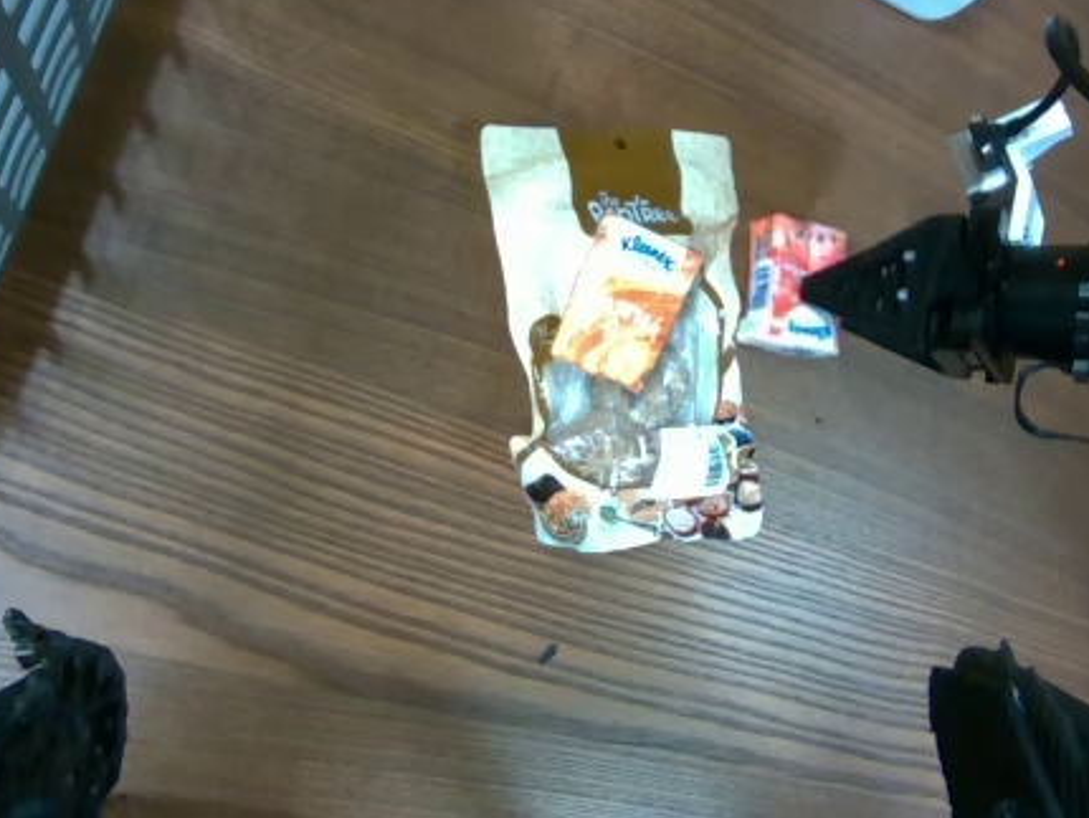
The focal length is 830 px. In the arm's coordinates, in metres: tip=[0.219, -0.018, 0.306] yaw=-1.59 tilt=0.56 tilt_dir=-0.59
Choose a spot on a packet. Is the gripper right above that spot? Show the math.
Packet: pixel (636, 454)
Where the gripper would land: (318, 475)
Offset right in the picture: about 0.160 m
Offset up in the picture: about 0.011 m
Picture right, in the arm's axes = (cos(yaw), sin(yaw)) = (cos(-1.59), sin(-1.59)) = (-0.019, -1.000)
Picture up, in the arm's axes = (-sin(yaw), cos(yaw)) = (1.000, -0.019)
Move = offset right * picture right + offset up * picture up = 0.160 * (-0.019, -1.000) + 0.011 * (1.000, -0.019) = (0.008, -0.160) m
Target = tip + move = (0.219, -0.018) + (0.008, -0.160) = (0.227, -0.178) m
Distance to move = sqrt(0.008^2 + (-0.160)^2) = 0.160 m
Lined up (within 0.02 m)? 0.160 >= 0.02, so no
